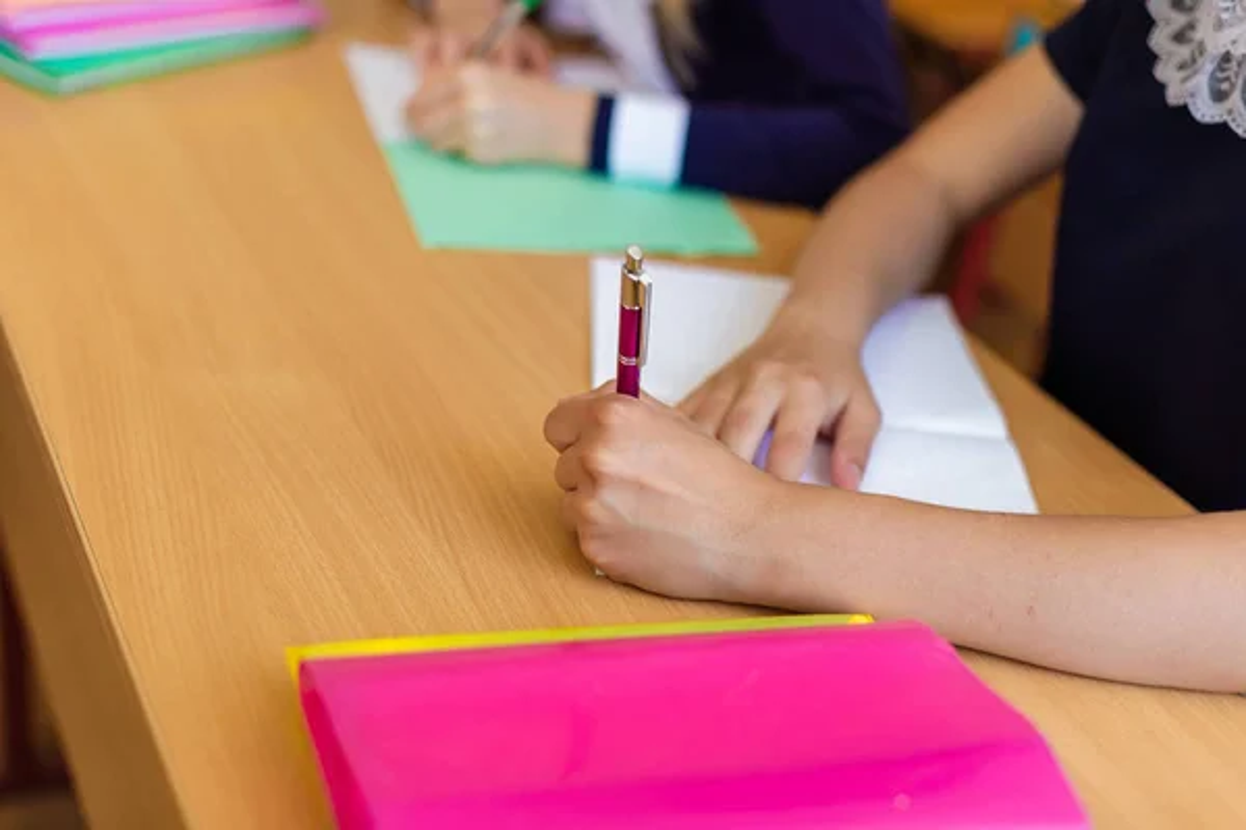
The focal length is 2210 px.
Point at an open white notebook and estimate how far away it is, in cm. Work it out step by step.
Location: (898, 364)
Edge pixels: (590, 285), (1018, 455)
Size in the image = sqrt((1018 - 590)^2 + (455 - 285)^2) = 461 px
True size ≈ 25.7 cm
Distance = focal length * true size / size in the image = 2210 * 25.7 / 461 = 123.2 cm
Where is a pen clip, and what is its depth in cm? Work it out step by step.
Location: (644, 314)
Edge pixels: (642, 364), (646, 274)
Size in the image = sqrt((646 - 642)^2 + (364 - 274)^2) = 90 px
True size ≈ 3.9 cm
Distance = focal length * true size / size in the image = 2210 * 3.9 / 90 = 95.8 cm
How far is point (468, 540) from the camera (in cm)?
104.2
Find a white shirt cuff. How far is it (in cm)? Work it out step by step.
Location: (648, 137)
Edge pixels: (640, 179), (655, 96)
Size in the image = sqrt((655 - 640)^2 + (179 - 96)^2) = 84 px
True size ≈ 5.6 cm
Distance = focal length * true size / size in the image = 2210 * 5.6 / 84 = 147.3 cm
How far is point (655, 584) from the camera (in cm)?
101.9
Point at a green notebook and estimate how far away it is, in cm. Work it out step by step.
Location: (553, 208)
Edge pixels: (399, 191), (748, 233)
Size in the image = sqrt((748 - 399)^2 + (233 - 191)^2) = 352 px
True size ≈ 22.3 cm
Distance = focal length * true size / size in the image = 2210 * 22.3 / 352 = 140.0 cm
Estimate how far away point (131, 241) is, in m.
1.257
